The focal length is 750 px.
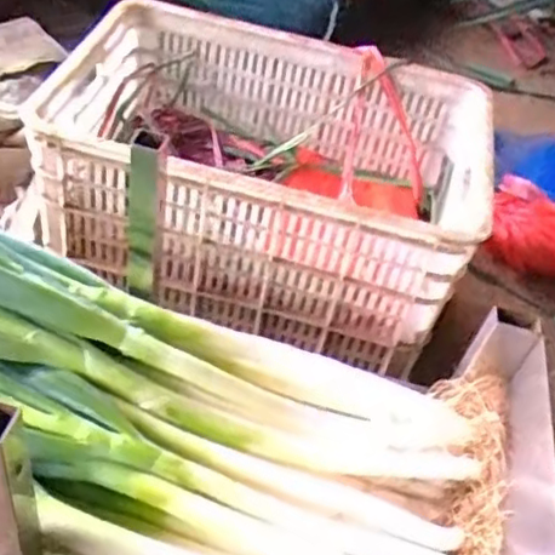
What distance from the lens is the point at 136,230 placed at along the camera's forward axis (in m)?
0.68

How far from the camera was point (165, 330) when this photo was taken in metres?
0.67

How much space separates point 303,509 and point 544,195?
0.85 m

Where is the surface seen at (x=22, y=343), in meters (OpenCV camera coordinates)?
(-0.202, 0.052, 0.589)

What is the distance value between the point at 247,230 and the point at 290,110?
279mm

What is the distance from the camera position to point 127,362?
0.61 meters

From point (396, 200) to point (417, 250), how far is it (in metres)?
0.29

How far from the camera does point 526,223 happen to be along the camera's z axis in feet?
3.93

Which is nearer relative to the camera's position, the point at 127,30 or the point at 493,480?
the point at 493,480

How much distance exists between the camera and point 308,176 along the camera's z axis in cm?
107.3

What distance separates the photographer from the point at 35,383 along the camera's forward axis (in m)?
0.58

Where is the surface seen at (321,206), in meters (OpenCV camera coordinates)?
(0.046, -0.074, 0.783)

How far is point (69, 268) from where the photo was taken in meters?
0.69

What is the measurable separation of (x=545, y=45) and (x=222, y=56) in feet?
3.28

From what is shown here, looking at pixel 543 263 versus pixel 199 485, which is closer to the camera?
pixel 199 485

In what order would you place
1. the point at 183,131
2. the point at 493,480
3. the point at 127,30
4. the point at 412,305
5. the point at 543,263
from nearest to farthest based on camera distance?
1. the point at 493,480
2. the point at 412,305
3. the point at 127,30
4. the point at 183,131
5. the point at 543,263

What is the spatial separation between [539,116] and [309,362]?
996mm

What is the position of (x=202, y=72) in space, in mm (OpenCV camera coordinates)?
(-103, -285, 1040)

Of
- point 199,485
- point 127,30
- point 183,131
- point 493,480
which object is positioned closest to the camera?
point 199,485

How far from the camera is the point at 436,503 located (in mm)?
648

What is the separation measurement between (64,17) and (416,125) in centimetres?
80.5

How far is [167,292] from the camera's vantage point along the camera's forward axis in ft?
2.95

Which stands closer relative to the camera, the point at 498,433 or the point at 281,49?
the point at 498,433
